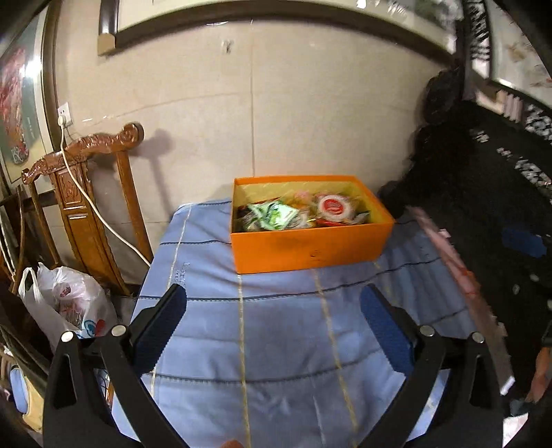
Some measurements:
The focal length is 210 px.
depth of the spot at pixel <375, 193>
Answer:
65.6 cm
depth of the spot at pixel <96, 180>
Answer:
54.8 cm
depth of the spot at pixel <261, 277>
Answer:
43.0 cm
